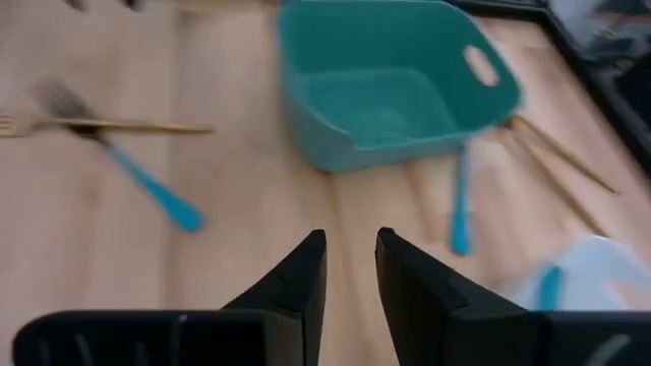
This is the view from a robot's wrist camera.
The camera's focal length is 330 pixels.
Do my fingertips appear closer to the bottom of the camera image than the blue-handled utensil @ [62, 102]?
Yes.
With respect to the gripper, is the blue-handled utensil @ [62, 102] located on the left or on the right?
Left.
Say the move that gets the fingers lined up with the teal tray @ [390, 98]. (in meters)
Right by 0.060 metres, up by 0.018 metres.
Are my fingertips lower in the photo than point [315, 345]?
No.
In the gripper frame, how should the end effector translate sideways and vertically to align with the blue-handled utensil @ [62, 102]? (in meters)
Left by 0.230 metres, up by 0.025 metres.
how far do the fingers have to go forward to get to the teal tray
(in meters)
About 0.272 metres.
